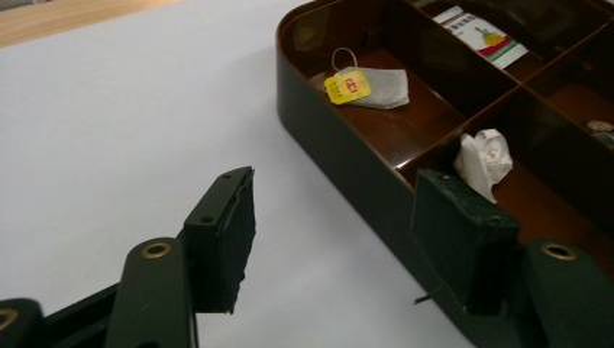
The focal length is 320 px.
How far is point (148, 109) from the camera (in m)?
0.23
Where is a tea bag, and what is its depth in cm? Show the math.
Pixel: (365, 87)
Opposite edges: (334, 74), (408, 96)
Span in pixels = sqrt((408 - 334)**2 + (96 - 74)**2) = 77 px
Actual span ~ 6.0 cm
Depth = focal length * actual span / span in pixels = 320 * 6.0 / 77 = 24.9 cm
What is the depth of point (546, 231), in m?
0.20
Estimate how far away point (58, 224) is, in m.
0.19
